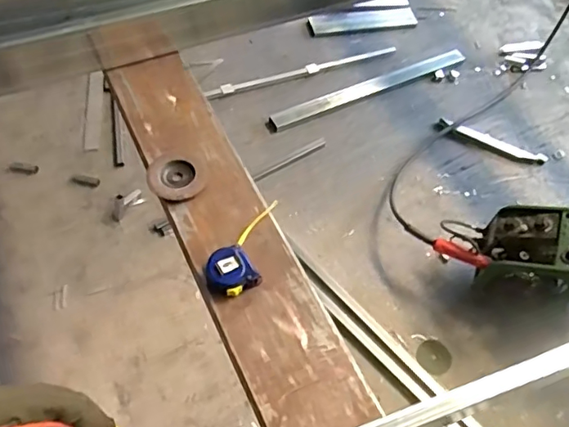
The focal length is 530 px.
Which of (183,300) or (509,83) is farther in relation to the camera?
(509,83)

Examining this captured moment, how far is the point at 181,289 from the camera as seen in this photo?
4.812ft

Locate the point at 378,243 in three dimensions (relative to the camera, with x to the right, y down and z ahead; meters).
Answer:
(0.285, 0.091, 1.599)

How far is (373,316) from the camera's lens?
1.481 m

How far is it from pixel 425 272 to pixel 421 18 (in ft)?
3.767

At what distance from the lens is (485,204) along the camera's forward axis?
1698 mm

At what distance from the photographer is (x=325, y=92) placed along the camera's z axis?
1851 mm

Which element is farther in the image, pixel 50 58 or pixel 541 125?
pixel 541 125

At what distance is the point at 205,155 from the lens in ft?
2.966

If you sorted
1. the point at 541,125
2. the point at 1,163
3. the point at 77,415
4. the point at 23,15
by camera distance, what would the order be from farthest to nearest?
the point at 541,125
the point at 1,163
the point at 23,15
the point at 77,415

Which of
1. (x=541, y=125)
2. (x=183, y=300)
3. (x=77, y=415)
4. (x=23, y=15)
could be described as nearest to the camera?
(x=77, y=415)

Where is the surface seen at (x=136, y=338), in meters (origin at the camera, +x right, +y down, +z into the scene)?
(-0.395, 0.332, 1.398)

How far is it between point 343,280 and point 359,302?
7.7 cm

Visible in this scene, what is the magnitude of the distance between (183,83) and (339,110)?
0.948 metres

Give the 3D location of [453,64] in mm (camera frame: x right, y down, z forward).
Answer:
(639, -565, 1989)

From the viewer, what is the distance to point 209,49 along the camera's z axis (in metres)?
1.844

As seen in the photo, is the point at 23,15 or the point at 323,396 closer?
the point at 323,396

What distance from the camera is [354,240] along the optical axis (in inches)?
62.93

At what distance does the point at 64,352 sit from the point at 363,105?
4.054ft

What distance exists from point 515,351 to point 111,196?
1.217 meters

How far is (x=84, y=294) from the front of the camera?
4.690ft

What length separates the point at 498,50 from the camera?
205.4cm

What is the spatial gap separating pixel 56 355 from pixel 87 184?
51.6cm
